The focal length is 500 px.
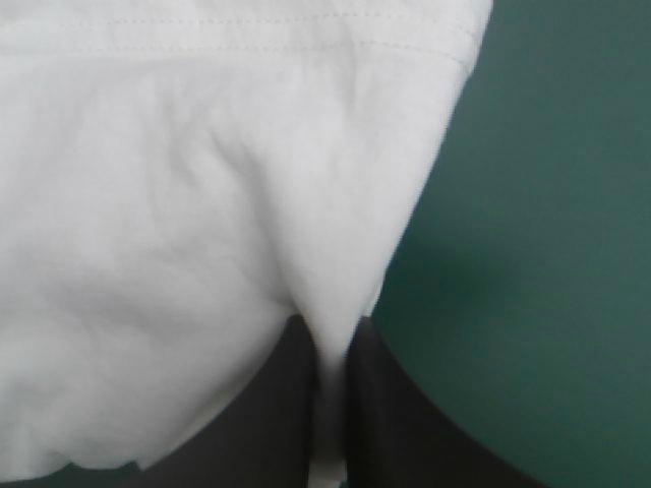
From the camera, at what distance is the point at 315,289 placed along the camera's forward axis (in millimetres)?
118

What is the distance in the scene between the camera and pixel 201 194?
0.138 metres

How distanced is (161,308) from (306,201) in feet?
0.168

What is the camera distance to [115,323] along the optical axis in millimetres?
143

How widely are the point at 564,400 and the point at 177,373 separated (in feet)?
0.395

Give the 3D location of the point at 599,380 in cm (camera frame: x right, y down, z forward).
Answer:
(8.7, 5.1, 16.0)

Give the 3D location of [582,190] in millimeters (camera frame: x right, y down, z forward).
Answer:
(79, -9, 154)

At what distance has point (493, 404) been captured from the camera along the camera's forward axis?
0.165 metres

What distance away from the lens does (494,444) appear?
16.6cm

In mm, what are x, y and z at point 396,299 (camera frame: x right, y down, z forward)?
(24, 26, 166)

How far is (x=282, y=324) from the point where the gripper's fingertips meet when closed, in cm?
2.0

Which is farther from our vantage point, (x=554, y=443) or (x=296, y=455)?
(x=554, y=443)

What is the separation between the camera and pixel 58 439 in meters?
0.148

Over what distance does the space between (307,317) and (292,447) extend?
0.167 ft

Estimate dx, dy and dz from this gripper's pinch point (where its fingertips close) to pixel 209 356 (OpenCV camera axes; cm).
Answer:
(-3.3, 0.5, 1.6)

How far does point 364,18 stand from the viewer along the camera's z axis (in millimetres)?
135

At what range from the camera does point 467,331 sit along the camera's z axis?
16.4 centimetres

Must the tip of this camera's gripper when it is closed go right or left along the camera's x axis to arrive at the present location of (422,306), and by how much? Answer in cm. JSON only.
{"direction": "right", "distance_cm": 3.1}

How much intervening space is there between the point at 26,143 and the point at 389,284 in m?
0.119

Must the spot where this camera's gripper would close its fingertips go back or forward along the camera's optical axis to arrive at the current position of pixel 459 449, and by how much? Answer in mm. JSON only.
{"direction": "back", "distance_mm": 54}

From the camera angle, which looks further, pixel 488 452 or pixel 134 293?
pixel 134 293

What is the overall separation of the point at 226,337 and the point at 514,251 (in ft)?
0.301

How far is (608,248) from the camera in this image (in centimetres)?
15.5

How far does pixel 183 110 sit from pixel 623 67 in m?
0.128

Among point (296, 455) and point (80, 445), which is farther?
point (80, 445)
